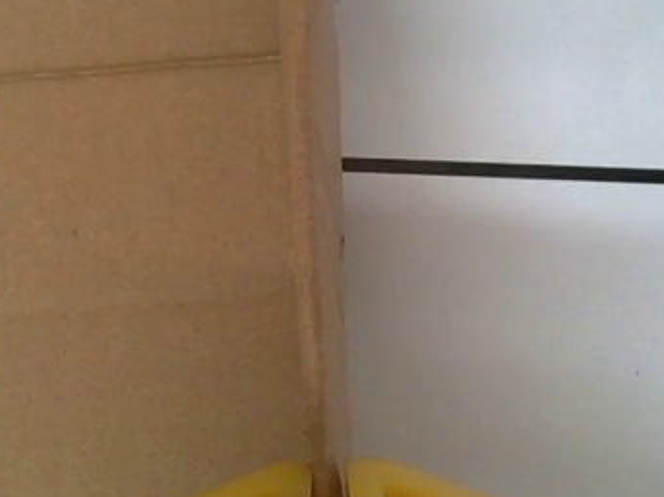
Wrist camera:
If I'm looking through this camera, how far away is the spot at pixel (x=442, y=167)?
a: 184 millimeters b: 84 millimeters
a
From the camera's viewpoint, is the spot at pixel (x=72, y=445) closer in than the spot at pixel (x=633, y=476)?
a: No b: Yes
b
Estimate the camera's range to the spot at pixel (x=422, y=294).
a: 1181 millimeters b: 172 millimeters c: 621 millimeters d: 327 millimeters
b
